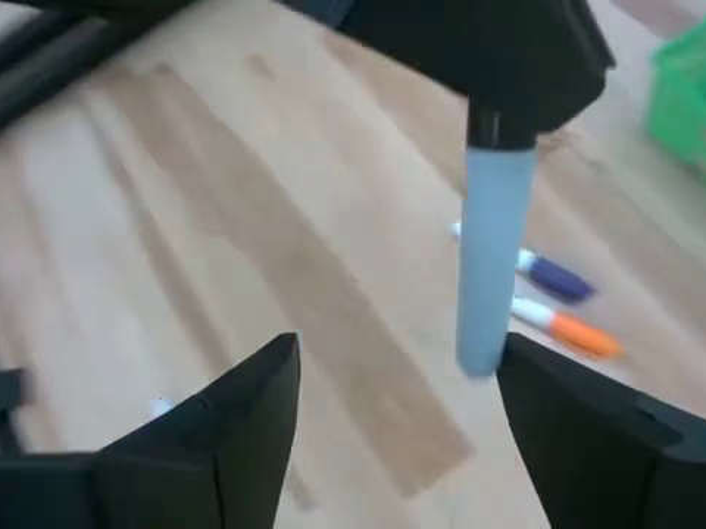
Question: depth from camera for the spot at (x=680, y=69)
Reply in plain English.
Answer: Roughly 0.275 metres from the viewpoint.

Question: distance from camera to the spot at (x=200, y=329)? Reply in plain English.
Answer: Somewhere near 0.309 metres.

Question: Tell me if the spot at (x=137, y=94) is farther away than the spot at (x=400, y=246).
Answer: Yes.

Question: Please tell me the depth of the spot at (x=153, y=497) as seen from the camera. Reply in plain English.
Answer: The spot at (x=153, y=497) sits about 0.045 metres away.

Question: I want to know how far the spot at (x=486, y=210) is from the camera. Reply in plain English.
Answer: The spot at (x=486, y=210) sits about 0.086 metres away.

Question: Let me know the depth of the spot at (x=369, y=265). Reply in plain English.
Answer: The depth is 0.304 metres.

